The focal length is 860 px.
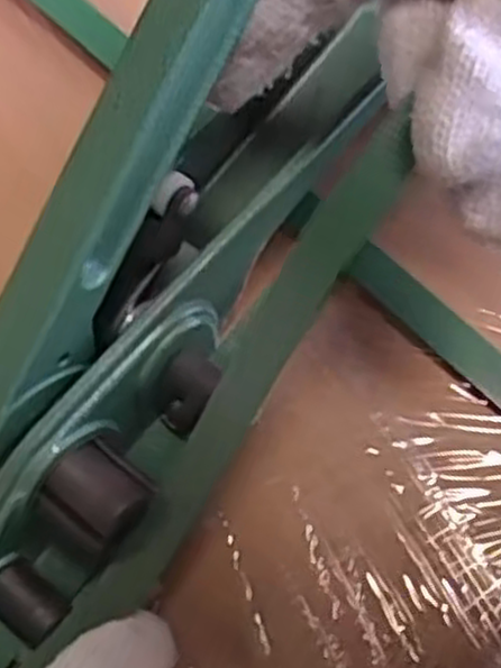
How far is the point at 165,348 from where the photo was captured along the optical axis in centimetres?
26.7

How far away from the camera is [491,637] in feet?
0.861

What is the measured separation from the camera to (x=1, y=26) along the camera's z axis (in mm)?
362

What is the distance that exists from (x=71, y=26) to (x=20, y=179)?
0.069 metres

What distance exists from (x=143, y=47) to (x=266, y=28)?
3.3 centimetres

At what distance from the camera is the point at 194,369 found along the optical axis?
0.897 ft

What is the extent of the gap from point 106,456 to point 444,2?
0.513ft

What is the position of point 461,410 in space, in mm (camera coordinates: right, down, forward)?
(73, 27, 290)

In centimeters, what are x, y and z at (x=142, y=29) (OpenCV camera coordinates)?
(-2.6, -7.4, 21.9)

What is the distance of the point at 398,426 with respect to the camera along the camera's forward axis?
0.290m

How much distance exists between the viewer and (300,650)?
10.60 inches

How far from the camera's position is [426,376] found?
0.970 feet

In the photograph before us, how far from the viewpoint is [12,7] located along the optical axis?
1.195ft

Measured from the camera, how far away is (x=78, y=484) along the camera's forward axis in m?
0.255

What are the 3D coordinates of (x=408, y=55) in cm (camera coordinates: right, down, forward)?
(4.0, -7.0, 21.7)
